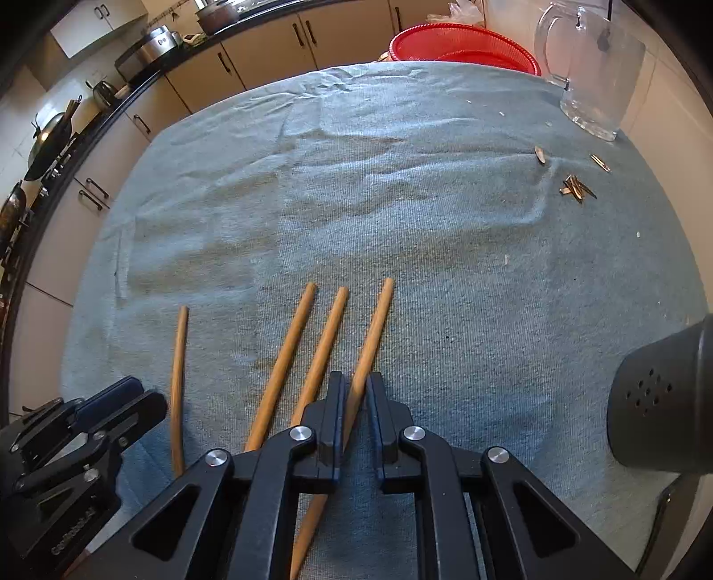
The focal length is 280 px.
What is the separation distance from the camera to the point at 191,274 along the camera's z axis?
173 mm

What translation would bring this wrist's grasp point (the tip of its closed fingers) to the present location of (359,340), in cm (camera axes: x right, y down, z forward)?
(0.4, -2.1, 0.6)

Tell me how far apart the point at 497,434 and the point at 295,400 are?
0.101m

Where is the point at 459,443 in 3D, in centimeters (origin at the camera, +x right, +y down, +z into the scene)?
(5.1, 6.3, 11.0)

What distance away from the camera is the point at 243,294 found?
0.516 ft

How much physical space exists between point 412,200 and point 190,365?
173 millimetres

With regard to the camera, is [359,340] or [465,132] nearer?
[359,340]

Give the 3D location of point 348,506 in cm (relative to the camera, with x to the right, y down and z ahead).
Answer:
(-0.1, 9.6, 10.8)

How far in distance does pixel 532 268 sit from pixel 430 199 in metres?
0.075

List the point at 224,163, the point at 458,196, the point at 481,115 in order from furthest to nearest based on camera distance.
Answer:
the point at 224,163, the point at 481,115, the point at 458,196

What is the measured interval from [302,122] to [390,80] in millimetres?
117

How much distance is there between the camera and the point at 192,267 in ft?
0.574

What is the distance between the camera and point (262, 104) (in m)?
0.247

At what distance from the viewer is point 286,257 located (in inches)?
6.30

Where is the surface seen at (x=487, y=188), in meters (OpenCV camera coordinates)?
(0.090, -0.078, 0.151)

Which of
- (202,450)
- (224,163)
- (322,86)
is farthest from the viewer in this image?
(322,86)

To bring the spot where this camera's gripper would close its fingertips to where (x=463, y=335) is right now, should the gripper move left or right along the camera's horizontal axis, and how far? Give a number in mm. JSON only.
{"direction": "right", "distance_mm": 54}

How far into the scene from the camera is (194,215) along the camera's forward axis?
0.196 m

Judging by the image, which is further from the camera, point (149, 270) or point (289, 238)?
point (149, 270)

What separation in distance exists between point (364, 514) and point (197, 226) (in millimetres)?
227

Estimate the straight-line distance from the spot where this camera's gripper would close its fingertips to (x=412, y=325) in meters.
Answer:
0.041

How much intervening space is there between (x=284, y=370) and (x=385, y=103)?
0.797ft

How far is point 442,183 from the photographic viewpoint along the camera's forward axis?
0.518 ft

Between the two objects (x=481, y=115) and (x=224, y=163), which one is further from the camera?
(x=224, y=163)

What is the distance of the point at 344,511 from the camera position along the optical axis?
0.352 feet

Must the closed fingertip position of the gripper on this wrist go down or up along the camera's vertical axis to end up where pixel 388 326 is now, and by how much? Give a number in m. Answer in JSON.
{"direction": "up", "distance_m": 0.028}

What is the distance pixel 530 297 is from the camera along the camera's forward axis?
12.5 cm
